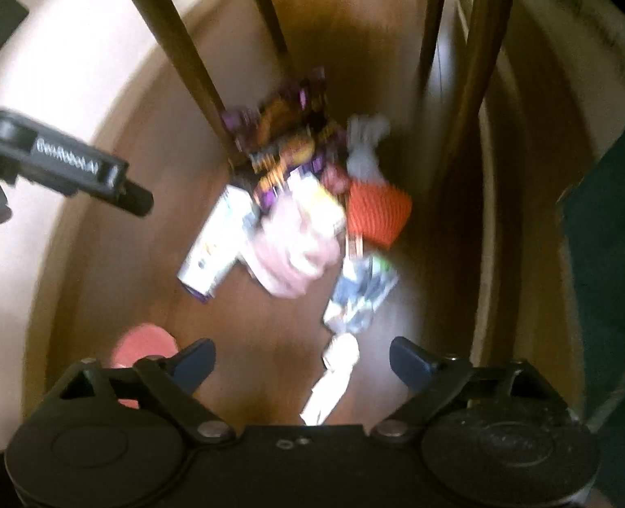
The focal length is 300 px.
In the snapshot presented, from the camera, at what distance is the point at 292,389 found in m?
0.420

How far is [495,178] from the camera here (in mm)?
450

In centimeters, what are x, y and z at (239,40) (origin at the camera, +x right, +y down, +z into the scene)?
(-21.0, -63.6, 71.8)

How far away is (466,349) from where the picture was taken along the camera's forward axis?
394mm

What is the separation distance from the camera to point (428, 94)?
561mm

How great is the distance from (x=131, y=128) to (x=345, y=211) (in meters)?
0.645

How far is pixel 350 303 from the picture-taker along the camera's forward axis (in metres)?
0.430

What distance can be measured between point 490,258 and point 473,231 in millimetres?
56

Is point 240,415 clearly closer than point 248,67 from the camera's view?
Yes

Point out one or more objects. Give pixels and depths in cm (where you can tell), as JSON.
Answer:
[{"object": "orange ribbed cup", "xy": [378, 211], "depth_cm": 45.6}, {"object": "white scrap", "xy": [335, 380], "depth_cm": 41.2}, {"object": "white carton", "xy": [217, 246], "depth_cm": 45.7}, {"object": "blue-white wrapper", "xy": [362, 295], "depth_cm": 43.3}, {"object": "crumpled pink bag", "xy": [299, 250], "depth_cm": 42.2}, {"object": "pink slipper", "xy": [142, 348]}]

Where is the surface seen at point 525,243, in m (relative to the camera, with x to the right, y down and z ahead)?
(0.309, -0.020, 0.362)

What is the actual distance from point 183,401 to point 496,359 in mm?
435

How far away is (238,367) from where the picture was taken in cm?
44.1

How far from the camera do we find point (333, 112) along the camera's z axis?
1.897 ft

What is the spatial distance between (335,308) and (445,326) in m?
0.171

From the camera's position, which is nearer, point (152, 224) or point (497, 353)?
point (497, 353)

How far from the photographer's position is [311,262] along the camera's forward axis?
421mm
